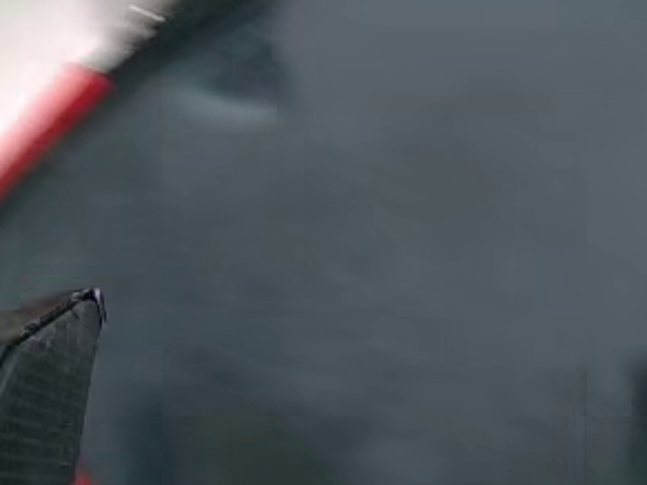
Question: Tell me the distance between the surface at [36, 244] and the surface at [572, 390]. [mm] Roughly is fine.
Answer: 86 mm

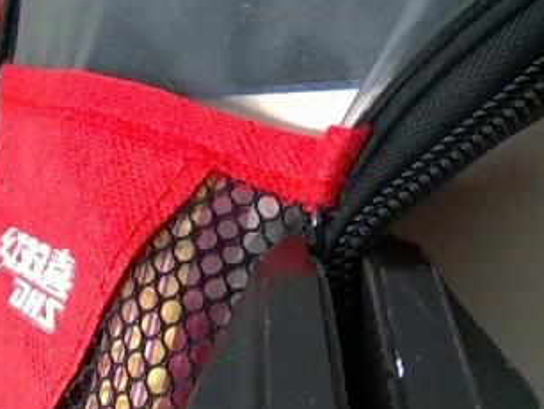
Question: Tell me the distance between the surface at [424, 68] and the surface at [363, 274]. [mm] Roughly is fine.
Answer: 25 mm

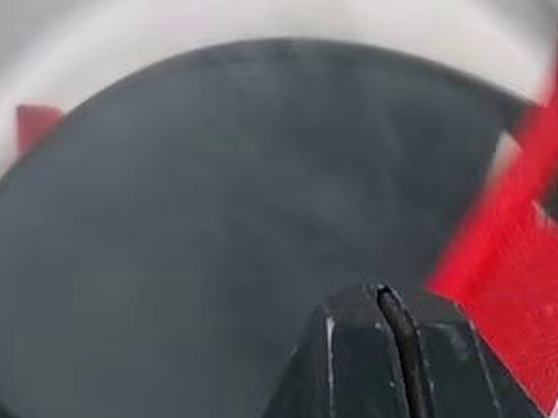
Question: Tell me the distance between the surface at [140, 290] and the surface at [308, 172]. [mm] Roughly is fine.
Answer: 59 mm

